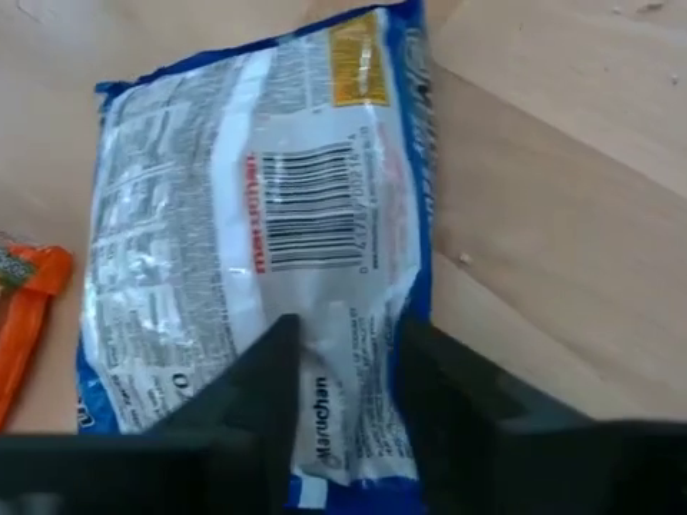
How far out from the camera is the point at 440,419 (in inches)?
3.07

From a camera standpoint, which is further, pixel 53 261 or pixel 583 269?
pixel 53 261

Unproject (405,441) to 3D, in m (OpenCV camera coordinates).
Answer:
(0.013, 0.040, 0.103)

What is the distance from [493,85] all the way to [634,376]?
8.9 centimetres

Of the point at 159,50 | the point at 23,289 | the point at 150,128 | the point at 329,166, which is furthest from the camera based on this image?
the point at 159,50

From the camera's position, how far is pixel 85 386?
128 mm

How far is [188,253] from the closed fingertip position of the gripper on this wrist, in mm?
45

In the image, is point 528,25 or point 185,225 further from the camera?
point 528,25

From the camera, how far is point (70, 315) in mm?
169

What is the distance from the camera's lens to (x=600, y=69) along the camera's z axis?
0.455ft

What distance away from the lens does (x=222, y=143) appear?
11.6cm

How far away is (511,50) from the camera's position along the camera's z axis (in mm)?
147

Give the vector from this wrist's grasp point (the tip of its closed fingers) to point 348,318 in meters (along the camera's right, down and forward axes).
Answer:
(0.001, -0.005, -0.005)

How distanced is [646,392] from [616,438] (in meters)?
0.092

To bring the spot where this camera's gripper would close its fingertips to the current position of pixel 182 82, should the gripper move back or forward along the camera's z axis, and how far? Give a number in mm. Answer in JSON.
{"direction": "forward", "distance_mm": 22}

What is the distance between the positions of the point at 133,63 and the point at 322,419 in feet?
0.553

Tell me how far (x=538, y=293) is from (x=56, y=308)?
6.67 inches

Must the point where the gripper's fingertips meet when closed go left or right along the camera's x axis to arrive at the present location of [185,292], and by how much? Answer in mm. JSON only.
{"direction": "left", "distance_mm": 41}

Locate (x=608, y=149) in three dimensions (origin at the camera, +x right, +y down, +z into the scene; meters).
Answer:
(0.072, -0.029, 0.133)

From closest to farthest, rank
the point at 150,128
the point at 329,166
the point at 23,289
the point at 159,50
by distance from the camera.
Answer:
the point at 329,166 → the point at 150,128 → the point at 23,289 → the point at 159,50

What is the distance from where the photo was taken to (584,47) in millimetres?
141

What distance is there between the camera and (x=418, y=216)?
10.9 centimetres

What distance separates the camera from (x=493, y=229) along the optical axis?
0.136 m

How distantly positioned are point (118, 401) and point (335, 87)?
0.333ft

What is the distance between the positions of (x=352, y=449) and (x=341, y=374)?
18 mm

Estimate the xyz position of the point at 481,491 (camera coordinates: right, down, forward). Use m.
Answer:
(0.019, 0.032, 0.065)

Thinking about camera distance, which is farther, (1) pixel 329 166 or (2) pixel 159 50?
(2) pixel 159 50
